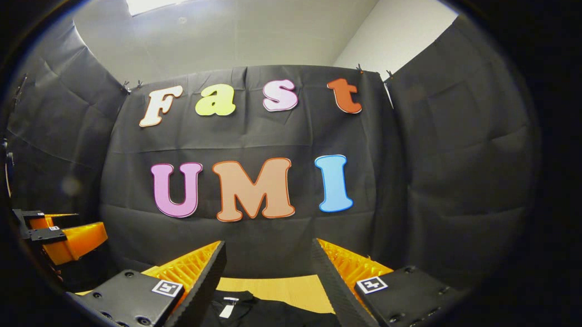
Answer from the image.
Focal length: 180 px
How far from the camera would you say the surface at x=249, y=269 is?
About 68.4 cm.

Find the real distance, not the image one, between the surface at x=412, y=214 and the surface at x=304, y=127.
About 81.9 cm.

farther from camera: the tan table located at x=295, y=286 than the surface at x=311, y=48?
Nope.

In this picture, how far from the camera is the surface at x=280, y=238?
About 74.0 cm.

Please determine how far apart the surface at x=280, y=238 and the tan table located at x=295, y=286 are.
About 26.7 cm.

What distance separates the surface at x=342, y=234 from the camera?
About 76.3 cm.

Give an estimate of the distance between the surface at x=179, y=155 and the surface at x=342, y=234.
About 89.8 cm.

what is distance of the surface at x=179, y=155 to the camera
About 78.5 cm.

